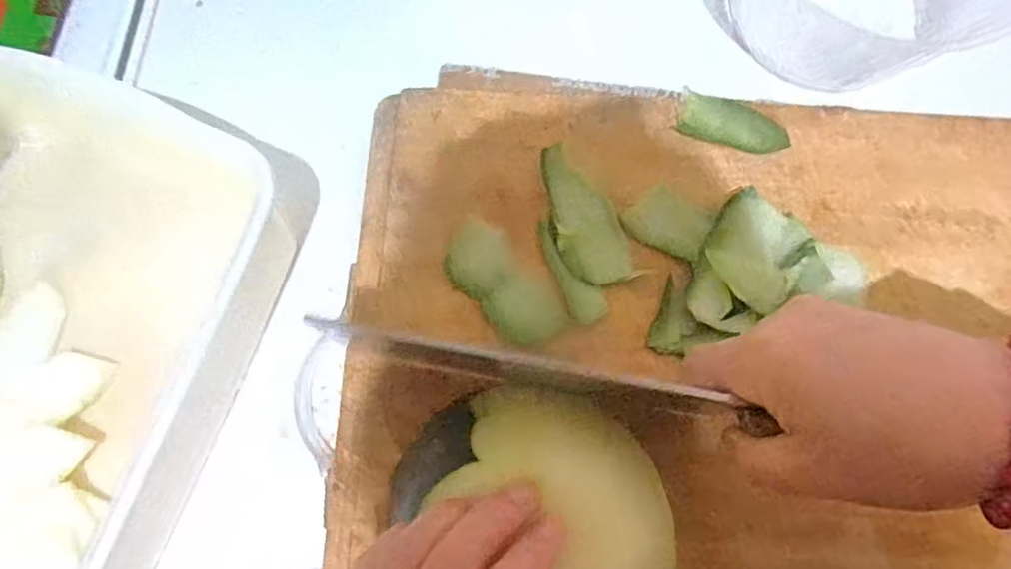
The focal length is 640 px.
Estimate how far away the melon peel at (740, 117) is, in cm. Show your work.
Opposite edges: (677, 111), (790, 140)
Physical span: about 6.7 cm
Apparent span = sqrt((790 - 677)^2 + (140 - 111)^2) = 117 px
Distance = focal length * physical span / apparent span = 640 * 6.7 / 117 = 36.6 cm
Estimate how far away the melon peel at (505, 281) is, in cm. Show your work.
Opposite edges: (455, 231), (549, 339)
Physical span: about 7.7 cm
Apparent span = sqrt((549 - 455)^2 + (339 - 231)^2) = 143 px
Distance = focal length * physical span / apparent span = 640 * 7.7 / 143 = 34.5 cm
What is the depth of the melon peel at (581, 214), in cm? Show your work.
Opposite edges: (545, 147), (613, 284)
Physical span: about 8.5 cm
Apparent span = sqrt((613 - 545)^2 + (284 - 147)^2) = 153 px
Distance = focal length * physical span / apparent span = 640 * 8.5 / 153 = 35.6 cm
